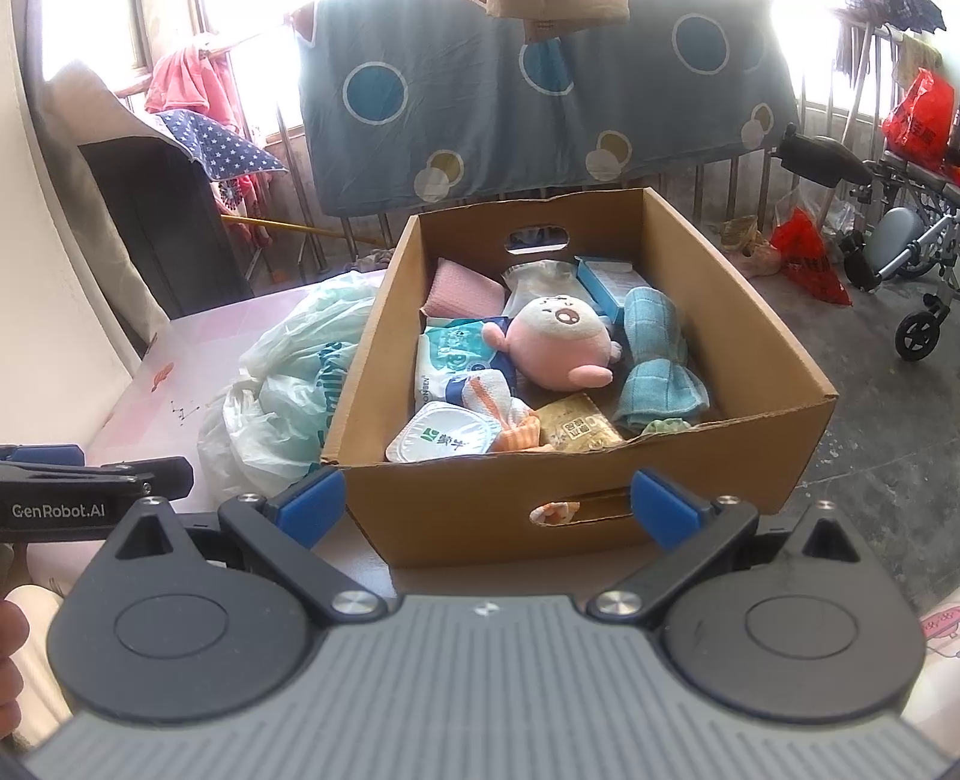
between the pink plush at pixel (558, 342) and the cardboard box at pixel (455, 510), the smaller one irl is the pink plush.
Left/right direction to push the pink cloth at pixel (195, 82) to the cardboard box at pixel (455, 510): right.
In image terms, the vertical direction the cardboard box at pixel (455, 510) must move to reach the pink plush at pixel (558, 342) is up.
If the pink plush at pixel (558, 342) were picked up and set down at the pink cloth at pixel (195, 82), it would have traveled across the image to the left.
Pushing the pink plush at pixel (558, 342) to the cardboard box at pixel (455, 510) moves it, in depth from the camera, closer
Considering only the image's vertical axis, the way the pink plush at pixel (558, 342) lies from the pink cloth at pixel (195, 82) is down.
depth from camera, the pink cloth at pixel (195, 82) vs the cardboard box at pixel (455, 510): farther
